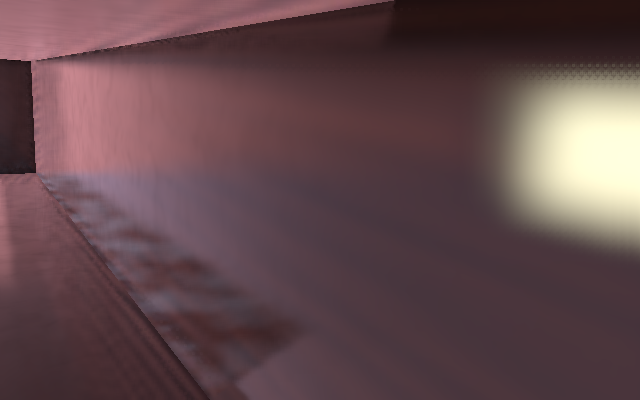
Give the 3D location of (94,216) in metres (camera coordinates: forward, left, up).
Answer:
(0.634, 0.263, -0.019)

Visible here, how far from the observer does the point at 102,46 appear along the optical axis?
505 millimetres

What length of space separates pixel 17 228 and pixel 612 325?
0.752 meters

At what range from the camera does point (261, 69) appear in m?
0.263

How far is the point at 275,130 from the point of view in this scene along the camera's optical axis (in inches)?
10.01

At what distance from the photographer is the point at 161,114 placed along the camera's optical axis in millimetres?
398

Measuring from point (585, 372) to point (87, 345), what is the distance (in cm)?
37.4

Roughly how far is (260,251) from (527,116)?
16.5 cm

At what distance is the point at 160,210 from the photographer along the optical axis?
0.414 metres

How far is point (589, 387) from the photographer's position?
0.428ft

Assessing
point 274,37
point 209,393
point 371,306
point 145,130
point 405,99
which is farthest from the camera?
point 145,130

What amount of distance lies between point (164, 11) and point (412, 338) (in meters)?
0.174

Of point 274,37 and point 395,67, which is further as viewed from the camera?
point 274,37

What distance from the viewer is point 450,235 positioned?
16.5 cm

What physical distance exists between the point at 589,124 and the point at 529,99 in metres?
0.018

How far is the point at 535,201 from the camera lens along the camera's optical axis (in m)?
0.140

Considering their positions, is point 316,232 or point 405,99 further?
point 316,232

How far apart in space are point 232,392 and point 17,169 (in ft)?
3.286

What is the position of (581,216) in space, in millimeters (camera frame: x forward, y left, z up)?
(130, -62, -4)

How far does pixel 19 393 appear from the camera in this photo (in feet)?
1.126

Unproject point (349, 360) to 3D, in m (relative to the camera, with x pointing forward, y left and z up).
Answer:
(0.214, -0.012, -0.063)

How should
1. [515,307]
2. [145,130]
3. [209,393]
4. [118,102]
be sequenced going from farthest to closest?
[118,102]
[145,130]
[209,393]
[515,307]

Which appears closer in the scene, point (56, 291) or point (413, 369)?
point (413, 369)
